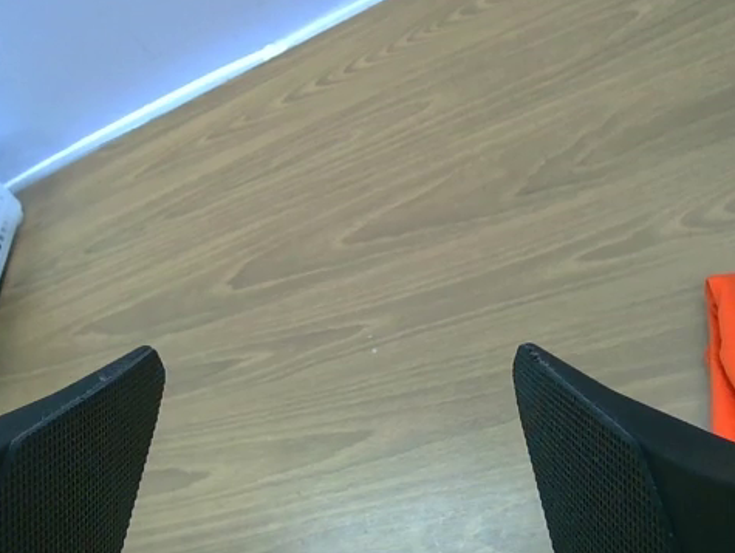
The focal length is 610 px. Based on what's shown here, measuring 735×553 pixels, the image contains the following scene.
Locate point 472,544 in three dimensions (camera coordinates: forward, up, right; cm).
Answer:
(32.5, -14.4, 5.6)

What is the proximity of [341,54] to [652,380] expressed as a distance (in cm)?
37.8

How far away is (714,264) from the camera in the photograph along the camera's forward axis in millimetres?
322

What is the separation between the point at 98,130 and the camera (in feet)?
2.302

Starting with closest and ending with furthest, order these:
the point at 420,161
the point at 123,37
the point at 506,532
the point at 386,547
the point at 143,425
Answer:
the point at 143,425, the point at 506,532, the point at 386,547, the point at 420,161, the point at 123,37

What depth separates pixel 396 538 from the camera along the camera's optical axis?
0.346 m

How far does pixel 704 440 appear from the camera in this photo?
0.087 m

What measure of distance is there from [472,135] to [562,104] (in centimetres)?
6.3

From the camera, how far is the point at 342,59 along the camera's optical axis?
1.760 ft

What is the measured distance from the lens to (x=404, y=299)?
0.407 m

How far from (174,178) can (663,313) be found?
0.453 metres

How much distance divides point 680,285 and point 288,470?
26.1 cm

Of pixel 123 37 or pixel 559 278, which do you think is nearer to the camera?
pixel 559 278

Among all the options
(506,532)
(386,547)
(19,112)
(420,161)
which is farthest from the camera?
(19,112)

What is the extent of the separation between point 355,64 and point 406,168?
0.438 feet

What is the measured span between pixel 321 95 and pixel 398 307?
22.7 cm

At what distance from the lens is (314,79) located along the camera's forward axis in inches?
21.46

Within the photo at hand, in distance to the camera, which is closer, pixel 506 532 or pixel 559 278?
pixel 506 532

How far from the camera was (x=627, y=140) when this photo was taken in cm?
37.4

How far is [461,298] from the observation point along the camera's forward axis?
38.6cm

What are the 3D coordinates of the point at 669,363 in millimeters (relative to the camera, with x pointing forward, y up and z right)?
(313, -45, 155)

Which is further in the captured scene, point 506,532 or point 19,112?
point 19,112

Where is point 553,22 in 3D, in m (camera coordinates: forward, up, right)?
(0.438, 0.183, 0.133)
